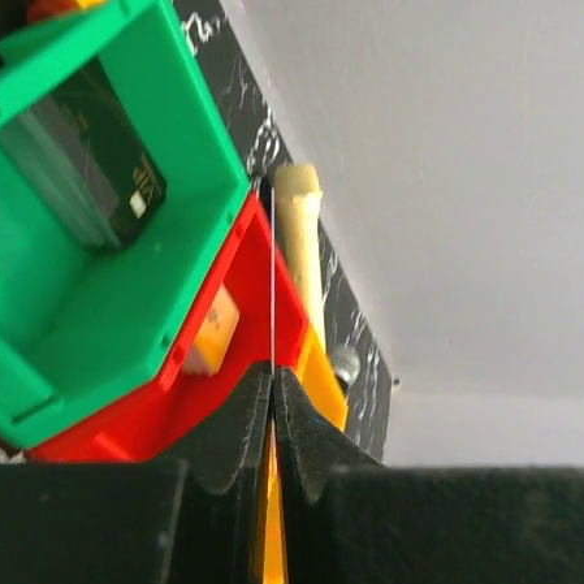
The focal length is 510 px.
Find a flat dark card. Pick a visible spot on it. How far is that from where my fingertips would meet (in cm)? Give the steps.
Where the fingertips would meet: pixel (271, 378), depth ~ 14.9 cm
Flat dark card: pixel (99, 169), depth ~ 25.9 cm
Forward = object depth - fingertip depth = 25.9 - 14.9 = 11.0 cm
Right of the fingertips ~ -8.9 cm
Down from the fingertips ~ -9.3 cm
Distance = sqrt(forward**2 + right**2 + down**2) = sqrt(11.0**2 + (-8.9)**2 + (-9.3)**2) = 16.9 cm
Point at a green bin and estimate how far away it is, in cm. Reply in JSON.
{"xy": [27, 312], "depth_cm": 24.9}
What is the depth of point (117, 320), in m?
0.238
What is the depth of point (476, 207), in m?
0.593
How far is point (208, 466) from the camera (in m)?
0.076
